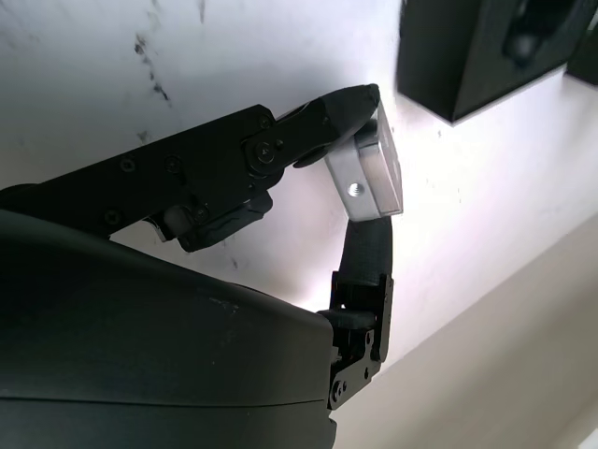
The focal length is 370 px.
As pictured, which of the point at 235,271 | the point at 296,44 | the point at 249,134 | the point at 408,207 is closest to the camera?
the point at 249,134

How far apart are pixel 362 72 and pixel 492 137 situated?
166 millimetres

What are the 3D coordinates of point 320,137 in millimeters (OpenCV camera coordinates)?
(4, -24, 100)

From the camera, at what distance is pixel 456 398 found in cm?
62.4

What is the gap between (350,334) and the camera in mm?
124

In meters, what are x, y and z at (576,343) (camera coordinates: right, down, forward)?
(0.483, 0.212, 0.652)

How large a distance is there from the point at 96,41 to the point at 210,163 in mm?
52

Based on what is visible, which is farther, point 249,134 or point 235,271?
point 235,271

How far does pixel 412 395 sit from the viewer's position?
0.628m

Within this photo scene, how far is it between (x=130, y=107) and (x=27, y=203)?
0.062 meters

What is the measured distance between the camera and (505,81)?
0.513 ft

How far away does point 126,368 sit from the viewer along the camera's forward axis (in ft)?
0.178

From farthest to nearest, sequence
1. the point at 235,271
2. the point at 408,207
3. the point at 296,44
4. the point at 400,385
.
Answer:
the point at 400,385 > the point at 408,207 > the point at 235,271 > the point at 296,44

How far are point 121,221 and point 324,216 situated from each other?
14.4 centimetres

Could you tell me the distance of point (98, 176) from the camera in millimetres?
70

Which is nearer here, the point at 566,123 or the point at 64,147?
the point at 64,147

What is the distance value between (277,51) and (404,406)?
25.28 inches

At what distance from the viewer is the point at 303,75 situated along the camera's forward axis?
0.472 feet

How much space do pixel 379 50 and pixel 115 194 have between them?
0.129 metres

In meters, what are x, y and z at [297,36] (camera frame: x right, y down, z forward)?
(-0.003, -0.069, 0.132)

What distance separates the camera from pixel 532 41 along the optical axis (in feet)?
0.487

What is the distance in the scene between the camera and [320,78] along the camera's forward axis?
14.9 cm

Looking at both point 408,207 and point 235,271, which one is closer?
point 235,271
